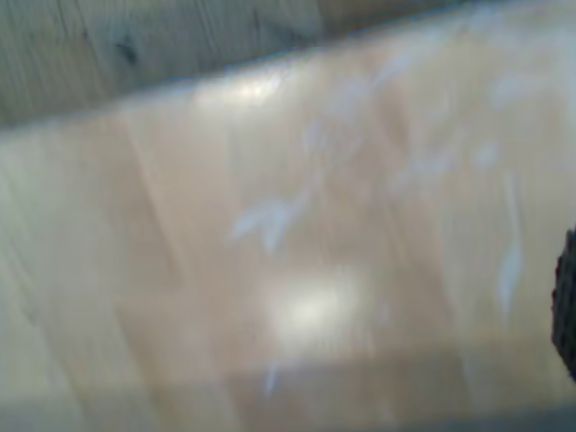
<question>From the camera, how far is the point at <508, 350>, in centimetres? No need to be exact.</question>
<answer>33 centimetres.</answer>
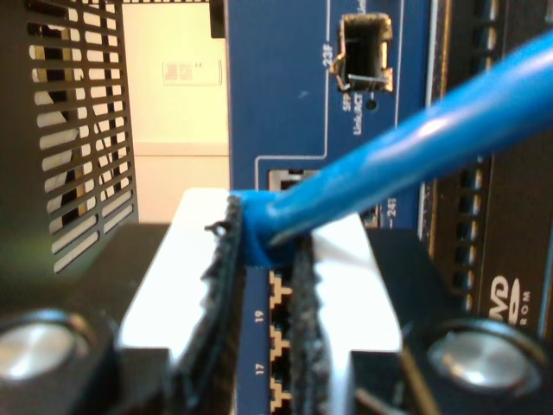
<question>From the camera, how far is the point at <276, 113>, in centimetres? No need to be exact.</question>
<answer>12 centimetres.</answer>
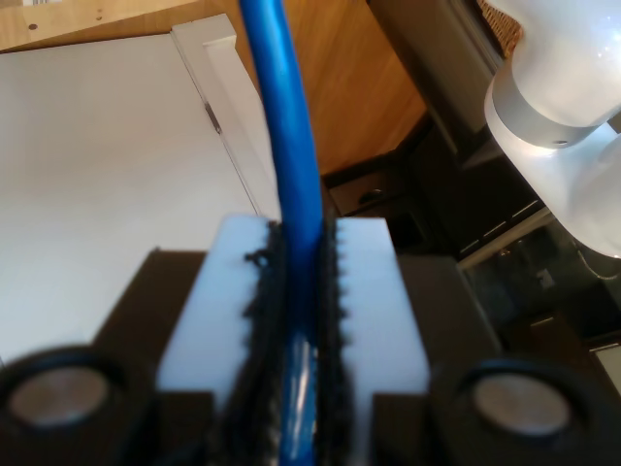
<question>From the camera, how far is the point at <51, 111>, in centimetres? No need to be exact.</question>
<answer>146 centimetres.</answer>
